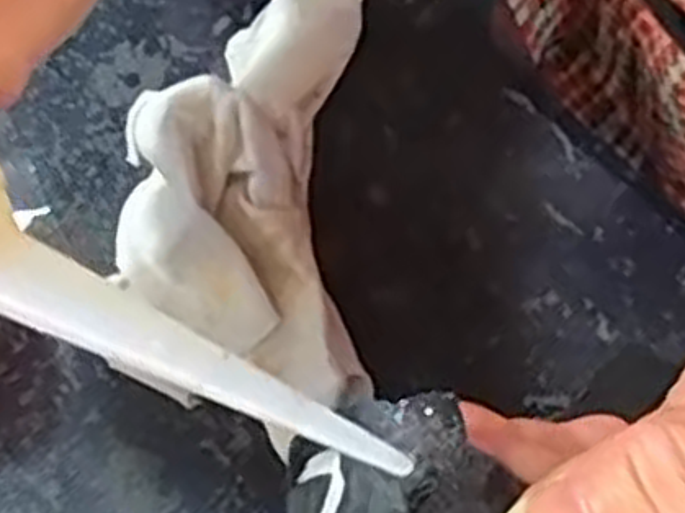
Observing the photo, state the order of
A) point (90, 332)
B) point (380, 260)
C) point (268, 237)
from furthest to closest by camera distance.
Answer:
point (380, 260) → point (268, 237) → point (90, 332)

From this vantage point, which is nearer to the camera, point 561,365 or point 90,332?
point 90,332

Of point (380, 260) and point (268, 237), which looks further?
point (380, 260)

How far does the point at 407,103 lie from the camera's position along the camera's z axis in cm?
35.4

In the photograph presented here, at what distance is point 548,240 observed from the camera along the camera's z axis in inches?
13.42

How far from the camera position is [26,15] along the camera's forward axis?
22.6 centimetres

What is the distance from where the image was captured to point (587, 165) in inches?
13.70

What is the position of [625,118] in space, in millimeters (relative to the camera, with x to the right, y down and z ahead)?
(119, -58, 487)

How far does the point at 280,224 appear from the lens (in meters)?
0.308

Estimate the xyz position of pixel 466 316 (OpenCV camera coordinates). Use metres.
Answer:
(0.037, 0.018, 0.335)

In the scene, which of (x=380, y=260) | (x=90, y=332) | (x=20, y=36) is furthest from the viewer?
(x=380, y=260)

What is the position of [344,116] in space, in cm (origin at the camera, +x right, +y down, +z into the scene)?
(0.0, -4.3, 35.0)

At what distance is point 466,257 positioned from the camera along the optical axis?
1.115 feet

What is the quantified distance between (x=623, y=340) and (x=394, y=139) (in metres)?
0.091

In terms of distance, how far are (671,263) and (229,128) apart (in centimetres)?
13.7

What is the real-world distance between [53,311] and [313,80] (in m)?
0.175

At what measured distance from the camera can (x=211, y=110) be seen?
1.021ft

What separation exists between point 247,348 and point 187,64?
0.097 meters

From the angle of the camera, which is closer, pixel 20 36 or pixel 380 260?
pixel 20 36

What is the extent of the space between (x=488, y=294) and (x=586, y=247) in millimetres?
33

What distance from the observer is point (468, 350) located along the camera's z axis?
333 mm

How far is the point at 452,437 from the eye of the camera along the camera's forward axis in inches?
6.93

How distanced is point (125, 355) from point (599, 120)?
1.186 ft
